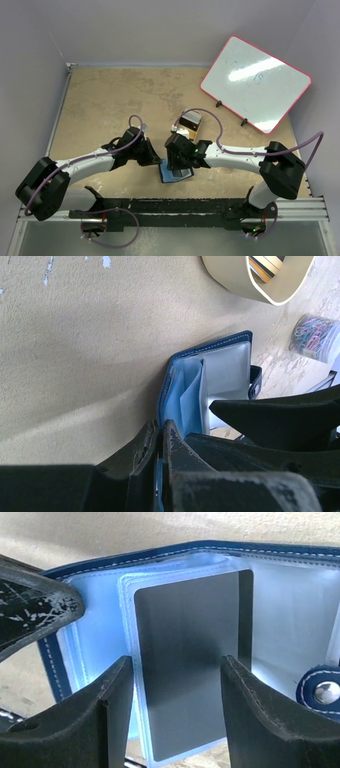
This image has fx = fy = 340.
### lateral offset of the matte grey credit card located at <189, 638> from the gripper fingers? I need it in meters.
right 0.006 metres

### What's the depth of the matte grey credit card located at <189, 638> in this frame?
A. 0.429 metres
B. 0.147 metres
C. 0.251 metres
B

